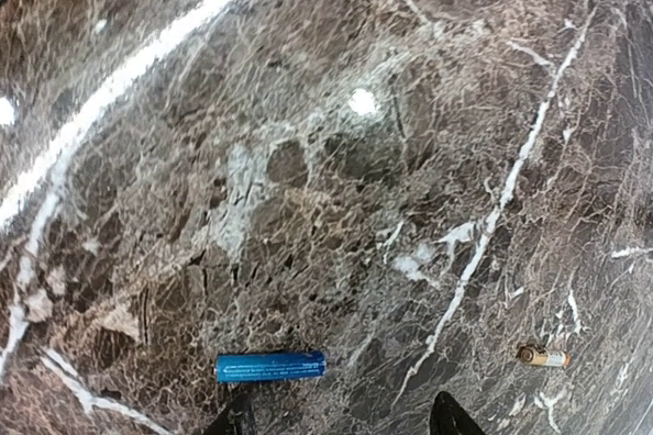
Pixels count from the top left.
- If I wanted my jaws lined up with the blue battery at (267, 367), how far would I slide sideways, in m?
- That's 0.028 metres to the left.
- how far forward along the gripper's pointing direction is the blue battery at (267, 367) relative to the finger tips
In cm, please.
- Something like 3.2 centimetres.
